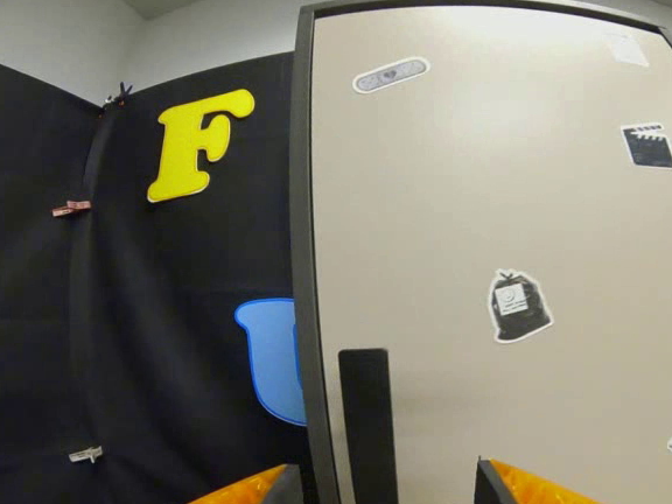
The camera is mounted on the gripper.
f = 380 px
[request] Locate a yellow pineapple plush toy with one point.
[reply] no yellow pineapple plush toy in view
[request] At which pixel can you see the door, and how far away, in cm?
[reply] (518,226), 23.0cm
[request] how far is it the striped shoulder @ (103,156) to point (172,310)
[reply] no striped shoulder in view
